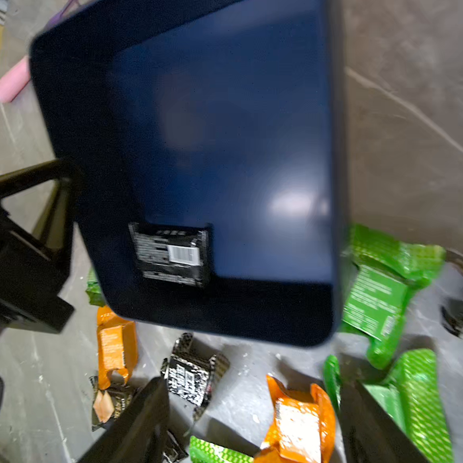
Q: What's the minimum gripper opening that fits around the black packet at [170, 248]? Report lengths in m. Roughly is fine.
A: 0.05 m
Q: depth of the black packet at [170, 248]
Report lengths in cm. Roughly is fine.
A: 24 cm
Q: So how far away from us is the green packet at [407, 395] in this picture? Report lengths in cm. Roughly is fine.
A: 19 cm
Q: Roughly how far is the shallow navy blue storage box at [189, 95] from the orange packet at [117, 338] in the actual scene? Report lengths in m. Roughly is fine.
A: 0.23 m
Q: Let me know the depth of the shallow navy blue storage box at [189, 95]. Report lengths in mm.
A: 203 mm
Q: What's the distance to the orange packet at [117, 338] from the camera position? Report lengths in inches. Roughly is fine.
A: 11 in
